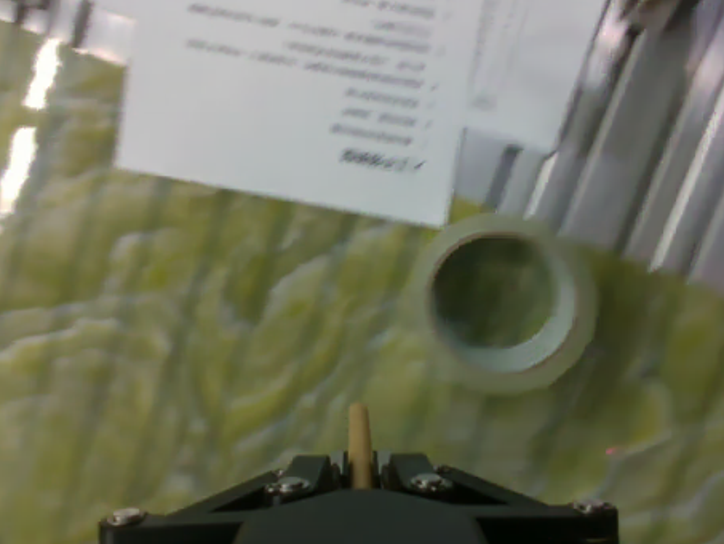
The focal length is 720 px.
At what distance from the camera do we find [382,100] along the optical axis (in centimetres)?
43.8

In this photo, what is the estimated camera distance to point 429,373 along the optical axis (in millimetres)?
455

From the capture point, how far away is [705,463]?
43.8cm

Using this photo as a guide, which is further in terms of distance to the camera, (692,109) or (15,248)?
(15,248)

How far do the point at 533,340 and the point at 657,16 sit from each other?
0.200 meters

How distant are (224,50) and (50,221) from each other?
0.522ft

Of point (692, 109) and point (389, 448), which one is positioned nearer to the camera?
point (692, 109)

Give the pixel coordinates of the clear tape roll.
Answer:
(501,298)

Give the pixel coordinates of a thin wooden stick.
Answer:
(360,437)

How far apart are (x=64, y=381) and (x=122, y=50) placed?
8.61 inches

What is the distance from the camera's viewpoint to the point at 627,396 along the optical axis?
17.33 inches

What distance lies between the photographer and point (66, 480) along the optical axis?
1.621 ft

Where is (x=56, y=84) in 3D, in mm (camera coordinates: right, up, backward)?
(-193, 119, -462)

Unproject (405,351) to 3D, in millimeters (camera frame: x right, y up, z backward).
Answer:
(27, -50, -455)

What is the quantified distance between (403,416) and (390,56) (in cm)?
22.3

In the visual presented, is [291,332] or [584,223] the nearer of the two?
[584,223]

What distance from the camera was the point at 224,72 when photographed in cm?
44.8

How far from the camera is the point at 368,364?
459mm

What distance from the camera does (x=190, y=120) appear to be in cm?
45.4
